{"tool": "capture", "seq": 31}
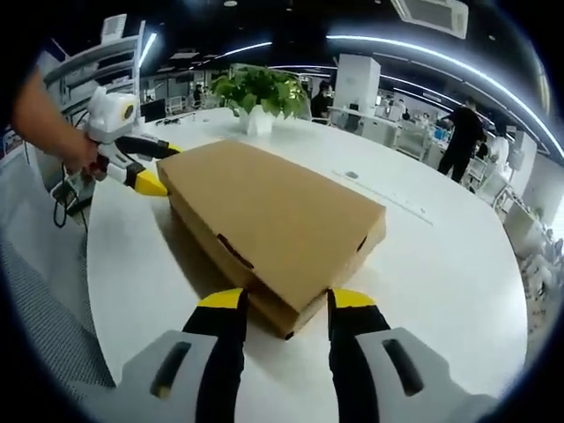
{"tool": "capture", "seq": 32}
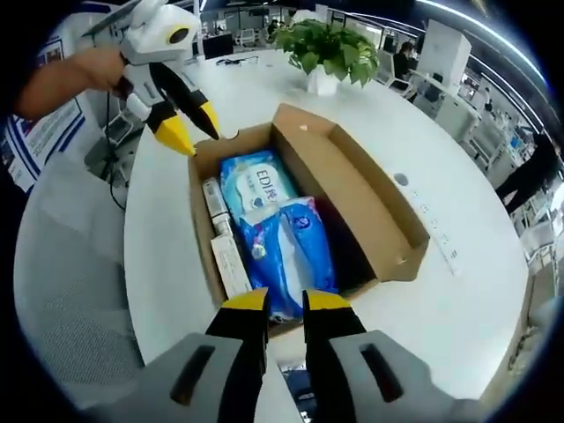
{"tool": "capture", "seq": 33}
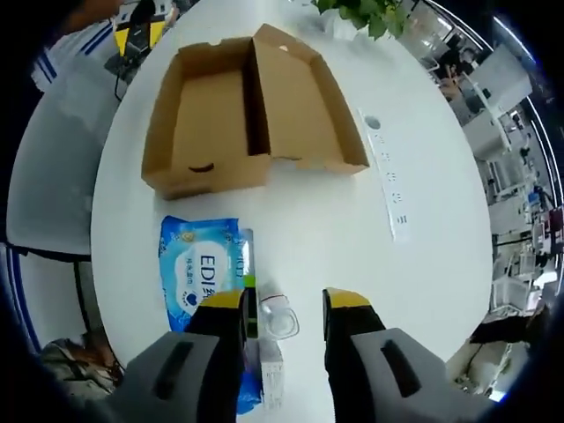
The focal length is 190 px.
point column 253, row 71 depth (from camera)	10.3 inches
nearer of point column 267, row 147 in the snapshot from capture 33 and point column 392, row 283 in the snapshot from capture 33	point column 267, row 147 in the snapshot from capture 33
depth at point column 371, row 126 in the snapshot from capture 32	18.8 inches
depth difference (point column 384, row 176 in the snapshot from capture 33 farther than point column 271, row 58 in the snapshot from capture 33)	2.3 inches
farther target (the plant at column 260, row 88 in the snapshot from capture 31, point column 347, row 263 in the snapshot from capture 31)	the plant at column 260, row 88 in the snapshot from capture 31
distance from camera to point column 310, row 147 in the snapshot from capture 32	11.8 inches
